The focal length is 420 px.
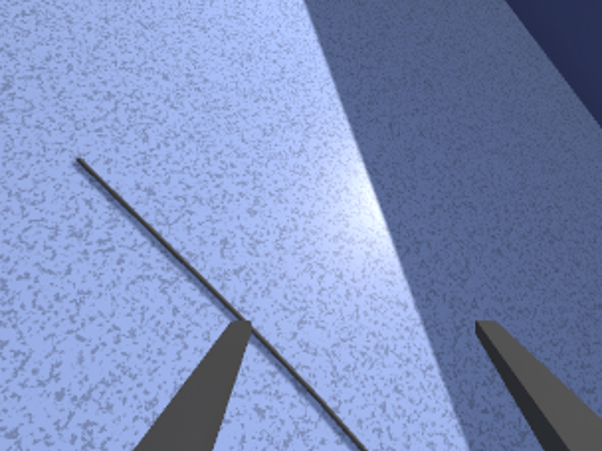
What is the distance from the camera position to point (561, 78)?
2.366 ft

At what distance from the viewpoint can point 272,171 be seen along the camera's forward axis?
1.261ft

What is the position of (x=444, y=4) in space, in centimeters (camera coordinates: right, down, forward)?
(25.8, -39.8, 71.0)

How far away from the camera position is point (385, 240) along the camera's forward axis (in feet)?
1.270

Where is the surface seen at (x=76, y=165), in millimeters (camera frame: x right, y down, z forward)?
(-170, -47, 324)

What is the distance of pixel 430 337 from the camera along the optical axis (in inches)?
13.79

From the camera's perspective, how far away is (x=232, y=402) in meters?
0.277

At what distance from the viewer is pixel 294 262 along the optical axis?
34.4 cm

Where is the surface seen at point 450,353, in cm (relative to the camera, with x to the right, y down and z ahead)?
(12.6, 10.6, 34.9)

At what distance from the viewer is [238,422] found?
27.3cm

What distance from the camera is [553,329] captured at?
1.315ft

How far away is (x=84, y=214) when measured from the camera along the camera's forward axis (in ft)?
1.008
